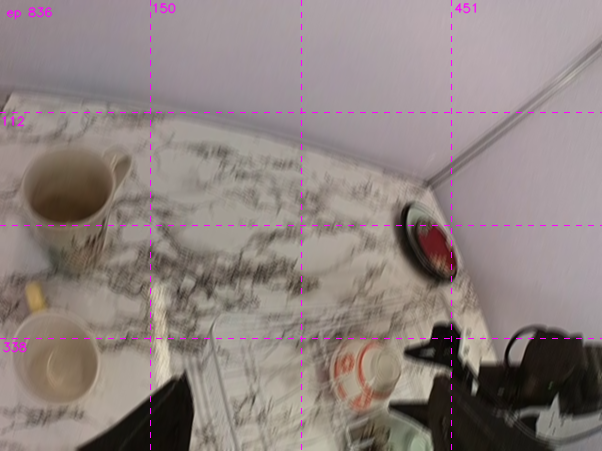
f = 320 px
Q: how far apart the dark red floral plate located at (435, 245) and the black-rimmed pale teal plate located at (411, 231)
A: Just about 9.0 cm.
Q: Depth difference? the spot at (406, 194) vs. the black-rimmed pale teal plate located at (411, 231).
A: 14.3 cm.
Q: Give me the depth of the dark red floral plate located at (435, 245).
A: Somewhere near 74.2 cm.
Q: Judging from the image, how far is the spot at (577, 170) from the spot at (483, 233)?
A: Around 34.2 cm, point to point.
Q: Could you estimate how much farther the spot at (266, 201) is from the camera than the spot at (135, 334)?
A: About 22.3 cm.
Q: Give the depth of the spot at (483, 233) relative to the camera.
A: The depth is 85.0 cm.
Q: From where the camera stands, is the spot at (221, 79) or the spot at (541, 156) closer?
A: The closer one is the spot at (221, 79).
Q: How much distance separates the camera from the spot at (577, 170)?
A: Maybe 62.0 cm.
